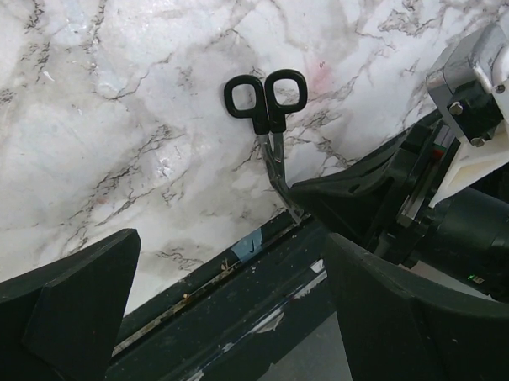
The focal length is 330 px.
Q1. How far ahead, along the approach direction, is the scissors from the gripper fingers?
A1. To be level with the scissors, the gripper must still advance 14 centimeters.

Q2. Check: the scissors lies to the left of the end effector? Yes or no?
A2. no

